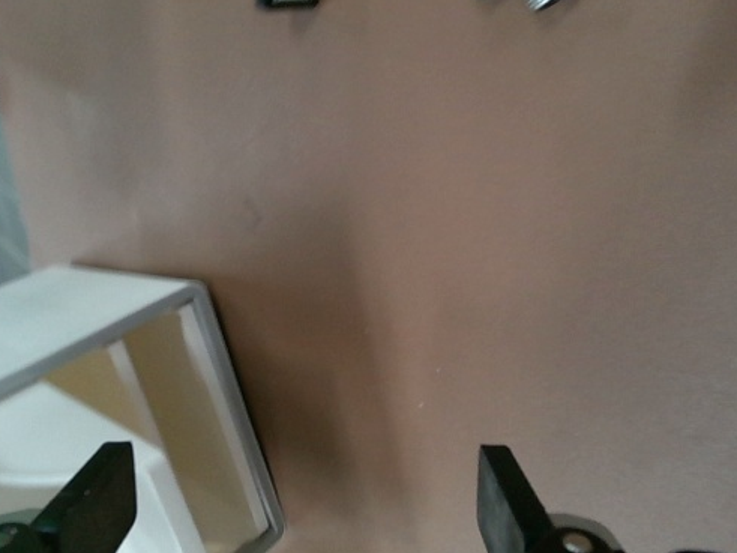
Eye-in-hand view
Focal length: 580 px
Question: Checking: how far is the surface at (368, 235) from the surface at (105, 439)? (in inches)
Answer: The real-world distance between the surface at (368, 235) and the surface at (105, 439) is approximately 7.6 in.

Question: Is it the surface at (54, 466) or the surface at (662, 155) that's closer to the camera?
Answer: Of the surface at (54, 466) and the surface at (662, 155), the camera is closer to the surface at (662, 155).

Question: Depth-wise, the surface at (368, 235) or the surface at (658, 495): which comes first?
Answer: When the surface at (368, 235) and the surface at (658, 495) are compared by distance to the camera, the closer is the surface at (658, 495).

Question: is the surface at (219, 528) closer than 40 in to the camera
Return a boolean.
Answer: True

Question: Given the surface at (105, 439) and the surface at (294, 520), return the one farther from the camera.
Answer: Looking at the surface at (105, 439) and the surface at (294, 520), the one further back is the surface at (294, 520).

